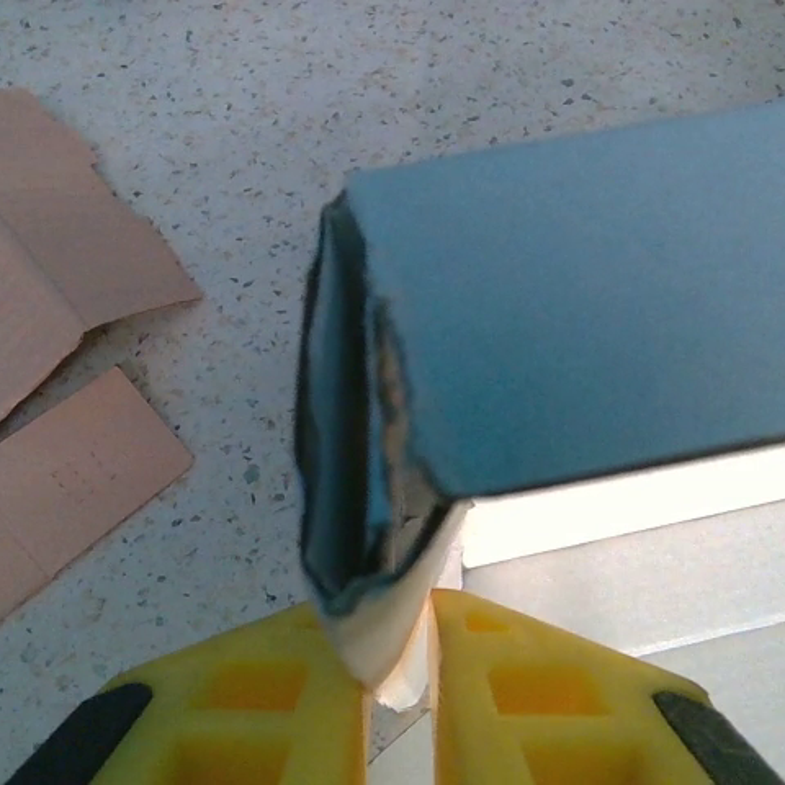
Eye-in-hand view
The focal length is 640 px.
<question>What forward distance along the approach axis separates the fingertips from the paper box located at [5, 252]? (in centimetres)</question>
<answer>9.4 centimetres</answer>
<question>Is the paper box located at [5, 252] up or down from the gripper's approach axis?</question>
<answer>up</answer>
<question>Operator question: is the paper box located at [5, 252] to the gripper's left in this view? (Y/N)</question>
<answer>Y</answer>
